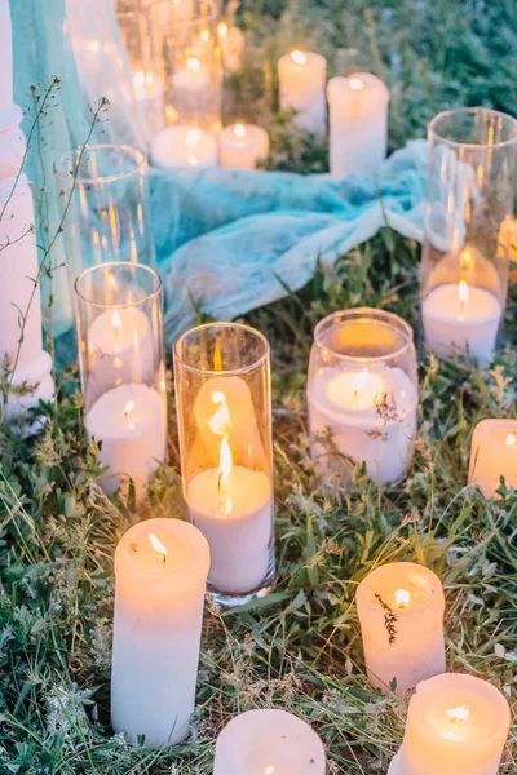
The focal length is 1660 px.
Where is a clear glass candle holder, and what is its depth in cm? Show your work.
Pixel: (229, 452)
Edges: (216, 323), (239, 602)
Apparent size = sqrt((239 - 216)**2 + (602 - 323)**2) = 280 px
Physical size ~ 24.4 cm
Distance from the camera = focal length * physical size / apparent size = 1660 * 24.4 / 280 = 144.7 cm
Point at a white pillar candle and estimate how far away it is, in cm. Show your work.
Pixel: (158, 630)
Edges: (147, 747), (166, 519)
Apparent size = sqrt((166 - 147)**2 + (747 - 519)**2) = 229 px
Physical size ~ 17.7 cm
Distance from the camera = focal length * physical size / apparent size = 1660 * 17.7 / 229 = 128.3 cm
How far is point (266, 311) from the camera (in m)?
1.857
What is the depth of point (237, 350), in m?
1.464
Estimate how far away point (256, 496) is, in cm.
144.1
